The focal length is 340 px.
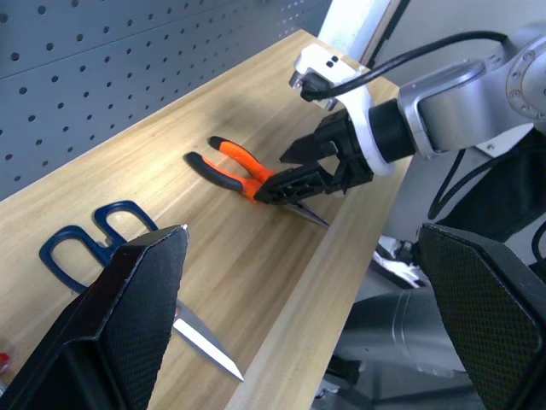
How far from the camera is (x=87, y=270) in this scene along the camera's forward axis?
25.8 centimetres

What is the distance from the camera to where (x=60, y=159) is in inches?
11.71

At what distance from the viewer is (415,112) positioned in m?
0.242

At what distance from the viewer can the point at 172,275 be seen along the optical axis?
9.0 cm

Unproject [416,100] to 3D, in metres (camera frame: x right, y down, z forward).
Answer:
(0.105, -0.078, 0.240)

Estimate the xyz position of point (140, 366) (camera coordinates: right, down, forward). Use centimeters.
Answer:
(-2.8, 3.4, 7.1)

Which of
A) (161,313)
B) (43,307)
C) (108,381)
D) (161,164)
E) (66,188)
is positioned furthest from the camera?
(161,164)

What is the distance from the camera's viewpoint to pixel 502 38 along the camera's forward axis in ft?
0.751

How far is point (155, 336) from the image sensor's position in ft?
0.256

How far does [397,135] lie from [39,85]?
27.3cm

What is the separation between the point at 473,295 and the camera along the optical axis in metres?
0.076

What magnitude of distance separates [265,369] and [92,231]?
7.03 inches

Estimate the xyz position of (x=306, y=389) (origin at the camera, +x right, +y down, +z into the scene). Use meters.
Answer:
(0.027, 0.138, 0.252)

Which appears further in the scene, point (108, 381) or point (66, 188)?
point (66, 188)

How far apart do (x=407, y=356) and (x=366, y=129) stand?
0.963ft

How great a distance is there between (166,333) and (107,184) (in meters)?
0.259

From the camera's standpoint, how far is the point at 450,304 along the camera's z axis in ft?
0.285

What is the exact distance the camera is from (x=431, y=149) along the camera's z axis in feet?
0.834

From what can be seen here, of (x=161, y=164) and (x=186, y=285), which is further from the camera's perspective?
(x=161, y=164)

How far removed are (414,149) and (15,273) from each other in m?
0.316

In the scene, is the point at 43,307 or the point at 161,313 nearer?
the point at 161,313

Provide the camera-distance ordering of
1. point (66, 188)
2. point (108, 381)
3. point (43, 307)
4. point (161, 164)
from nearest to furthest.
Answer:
point (108, 381) < point (43, 307) < point (66, 188) < point (161, 164)

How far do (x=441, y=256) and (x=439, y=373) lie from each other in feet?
1.263
